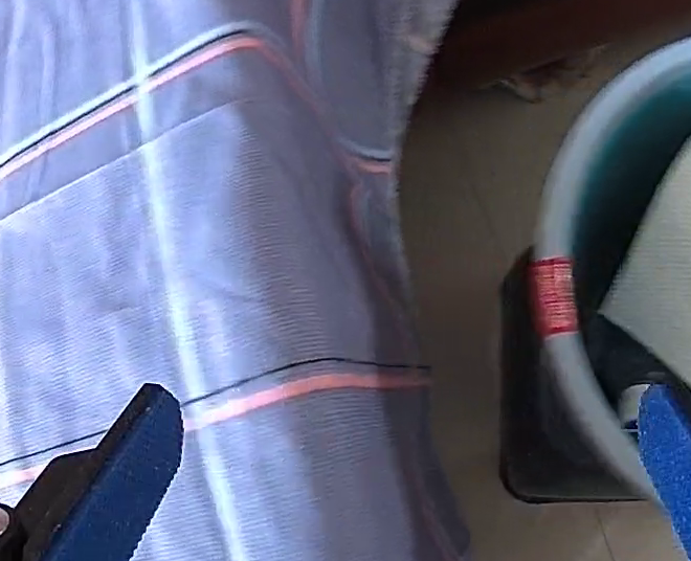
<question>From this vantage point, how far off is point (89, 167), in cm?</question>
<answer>27.3 centimetres</answer>
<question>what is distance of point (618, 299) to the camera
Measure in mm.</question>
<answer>306 millimetres</answer>
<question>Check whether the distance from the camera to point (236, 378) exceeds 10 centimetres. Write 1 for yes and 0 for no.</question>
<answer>1</answer>
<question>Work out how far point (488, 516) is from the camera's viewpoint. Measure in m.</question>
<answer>0.631 metres</answer>
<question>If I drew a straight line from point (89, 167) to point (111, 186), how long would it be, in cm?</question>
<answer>1.9 centimetres</answer>
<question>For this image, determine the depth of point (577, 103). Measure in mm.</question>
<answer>713 millimetres</answer>
